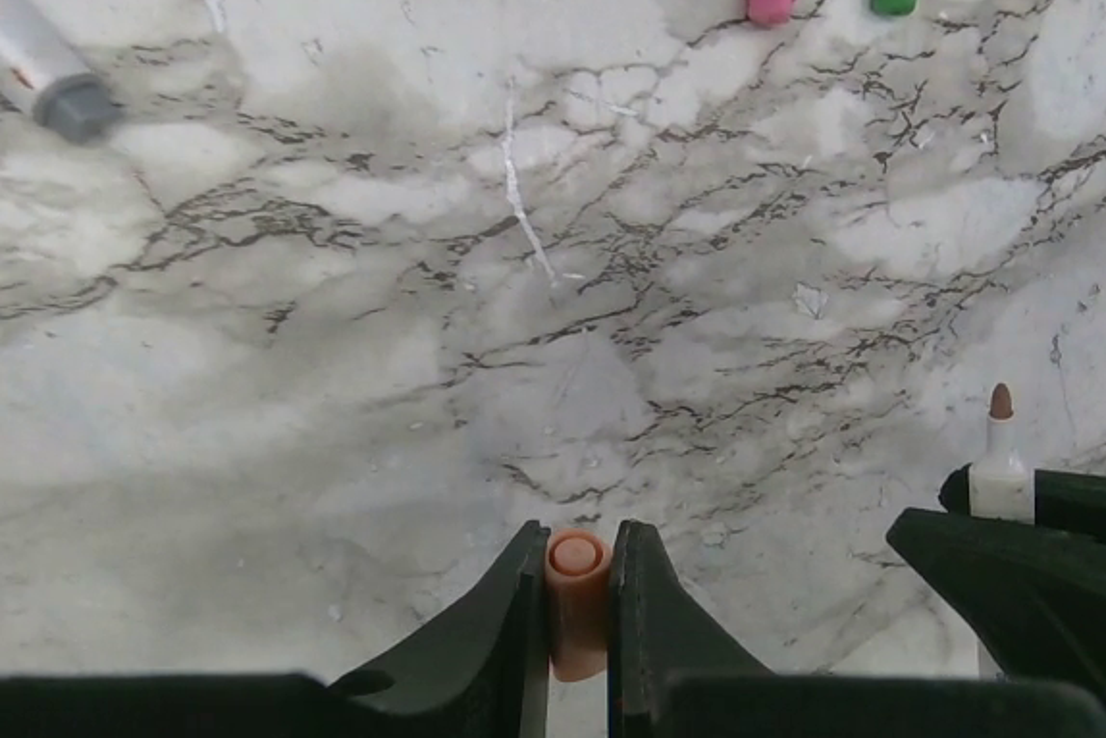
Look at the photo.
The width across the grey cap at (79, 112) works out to 1 cm.
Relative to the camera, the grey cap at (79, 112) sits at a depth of 14 cm.
